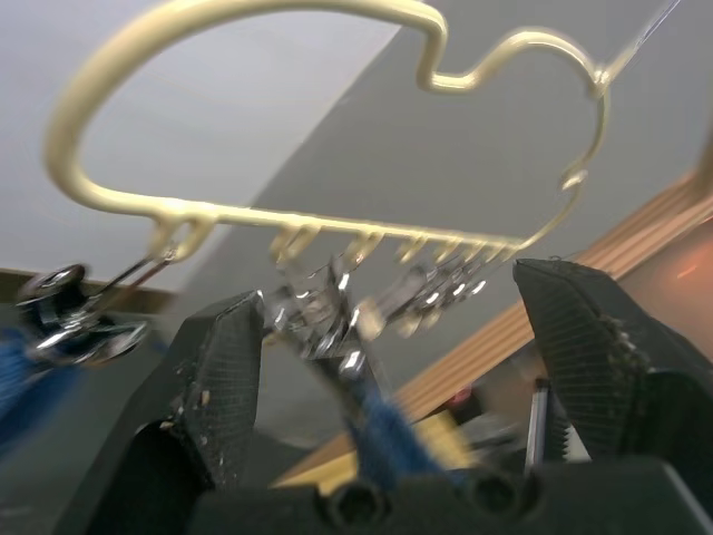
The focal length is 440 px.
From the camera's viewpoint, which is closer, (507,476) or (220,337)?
(507,476)

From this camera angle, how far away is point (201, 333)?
0.080 meters

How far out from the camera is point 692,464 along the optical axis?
65 millimetres

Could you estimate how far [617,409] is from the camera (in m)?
0.071

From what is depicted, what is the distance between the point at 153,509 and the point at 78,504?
10 millimetres

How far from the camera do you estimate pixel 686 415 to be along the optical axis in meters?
0.064

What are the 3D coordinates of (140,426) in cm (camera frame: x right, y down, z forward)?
(-3.1, 2.3, 6.2)

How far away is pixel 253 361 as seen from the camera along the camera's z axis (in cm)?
10.2

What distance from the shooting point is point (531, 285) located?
103 mm

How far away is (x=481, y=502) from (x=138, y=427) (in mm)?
48

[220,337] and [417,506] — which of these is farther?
[220,337]

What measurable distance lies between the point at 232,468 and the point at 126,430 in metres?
0.025

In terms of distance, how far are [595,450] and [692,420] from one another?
0.062 ft

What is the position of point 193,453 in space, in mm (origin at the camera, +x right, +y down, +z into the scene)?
(-25, 28, 67)

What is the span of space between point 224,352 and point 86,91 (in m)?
0.106

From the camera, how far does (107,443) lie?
63 millimetres

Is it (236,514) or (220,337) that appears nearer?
(236,514)

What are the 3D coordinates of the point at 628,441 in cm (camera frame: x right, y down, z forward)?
(4.3, 2.8, 7.0)

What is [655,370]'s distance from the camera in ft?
0.211

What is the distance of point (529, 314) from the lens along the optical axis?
10.8 cm
